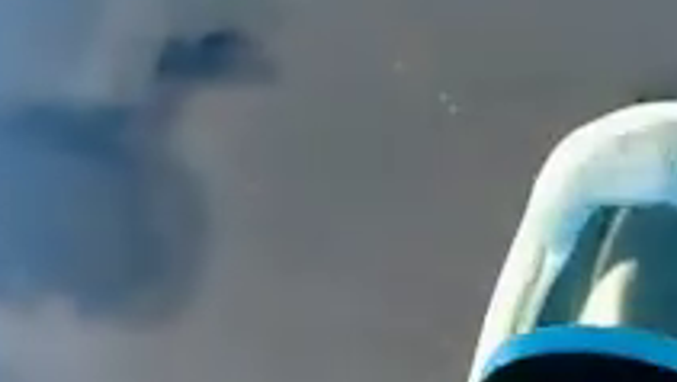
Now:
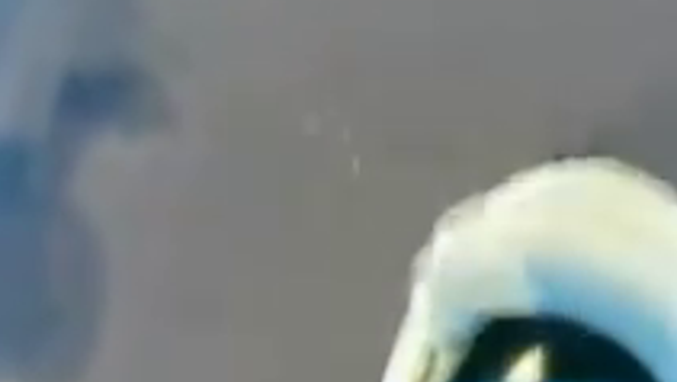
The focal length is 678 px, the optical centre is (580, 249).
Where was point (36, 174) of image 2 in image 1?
[134, 134]
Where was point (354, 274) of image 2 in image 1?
[448, 215]
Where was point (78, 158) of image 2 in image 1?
[177, 117]
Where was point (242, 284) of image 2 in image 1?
[342, 227]
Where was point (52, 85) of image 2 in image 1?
[150, 51]
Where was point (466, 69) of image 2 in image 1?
[549, 30]
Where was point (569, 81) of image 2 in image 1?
[643, 41]
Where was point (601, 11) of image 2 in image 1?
out of view
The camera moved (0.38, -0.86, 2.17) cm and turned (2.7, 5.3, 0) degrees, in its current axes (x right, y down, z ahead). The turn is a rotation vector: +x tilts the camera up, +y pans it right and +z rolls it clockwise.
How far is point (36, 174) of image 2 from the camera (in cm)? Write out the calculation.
In image 1: (134, 134)
Lens distortion: too large to triangulate
Estimated depth ≈ 20.8 cm
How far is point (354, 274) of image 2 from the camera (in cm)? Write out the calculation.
In image 1: (448, 215)
Lens distortion: too large to triangulate
Estimated depth ≈ 19.9 cm
